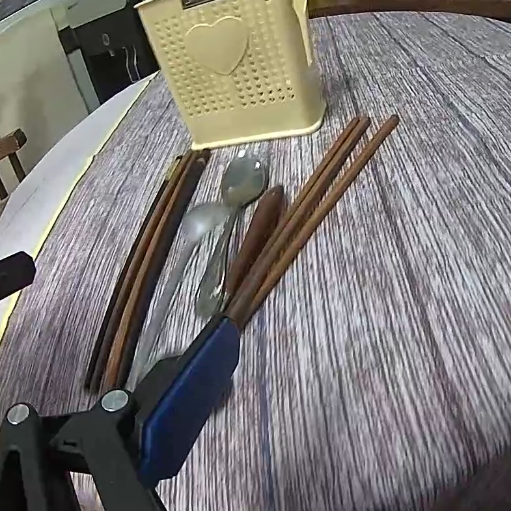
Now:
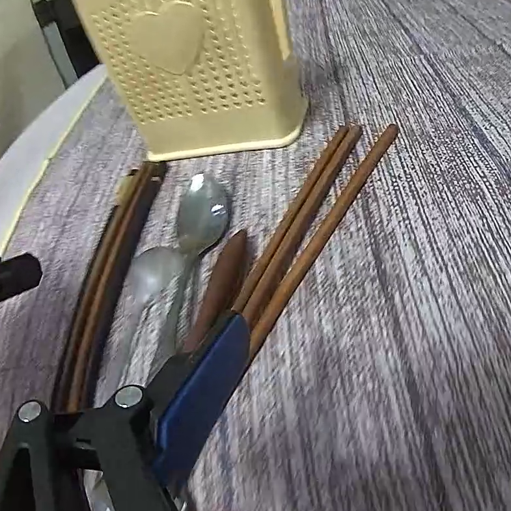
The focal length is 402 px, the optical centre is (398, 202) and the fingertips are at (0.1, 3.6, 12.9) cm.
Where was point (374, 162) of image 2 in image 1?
[380, 140]
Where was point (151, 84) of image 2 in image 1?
[201, 84]
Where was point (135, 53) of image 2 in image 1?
[191, 56]
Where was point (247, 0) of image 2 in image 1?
[283, 18]
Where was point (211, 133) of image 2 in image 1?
[249, 124]
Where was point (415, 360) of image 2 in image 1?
[412, 258]
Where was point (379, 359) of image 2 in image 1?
[385, 260]
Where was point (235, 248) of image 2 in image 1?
[273, 196]
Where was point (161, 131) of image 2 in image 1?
[206, 123]
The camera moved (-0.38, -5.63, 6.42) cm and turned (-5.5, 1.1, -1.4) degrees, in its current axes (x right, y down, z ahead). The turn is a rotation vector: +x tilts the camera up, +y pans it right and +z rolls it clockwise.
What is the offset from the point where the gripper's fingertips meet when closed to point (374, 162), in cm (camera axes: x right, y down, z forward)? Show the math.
Match in image 1: (380, 140)
Lens distortion: small
Corrected for the turn = (380, 140) rotated by (5.5, -1.1, 1.4) degrees = (374, 99)
Disparity in y = 99 - 162 = -63 px
Pixels from centre = 99 - 202 = -103 px
Depth = (focal length * move down - pixels from centre * move ahead) / disparity = (402 * (-5.63) - (-103) * 6.42) / (-63) = (-2263.26 - (-661.26)) / (-63) = -1602 / (-63) = 25.4 cm
Right of the camera = (x - centre x) * depth / focal length = (374 - 398) * 25.4 / 402 = -1.5 cm
Down from the camera = (y - centre y) * depth / focal length = (162 - 202) * 25.4 / 402 = -2.5 cm
From the fingertips = (right, down, depth) - fingertips = (-1.5, -2.5, 25.4) - (0.1, 3.6, 12.9) = (-1.6, -6.1, 12.5) cm
Between the fingers? no
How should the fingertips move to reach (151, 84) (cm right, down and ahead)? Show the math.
Match in image 1: (201, 84)
Lens distortion: large, but it has little effect on this depth
Corrected for the turn = (201, 84) rotated by (5.5, -1.1, 1.4) degrees = (188, 34)
Disparity in y = 34 - 84 = -50 px
Pixels from centre = 34 - 202 = -168 px
Depth = (focal length * move down - pixels from centre * move ahead) / disparity = (402 * (-5.63) - (-168) * 6.42) / (-50) = (-2263.26 - (-1078.56)) / (-50) = -1184.7 / (-50) = 23.7 cm
Right of the camera ~ -17.6 cm
Down from the camera ~ -8.3 cm
From the fingertips = (right, down, depth) - fingertips = (-17.6, -8.3, 23.7) - (0.1, 3.6, 12.9) = (-17.7, -11.9, 10.8) cm
Between the fingers? no
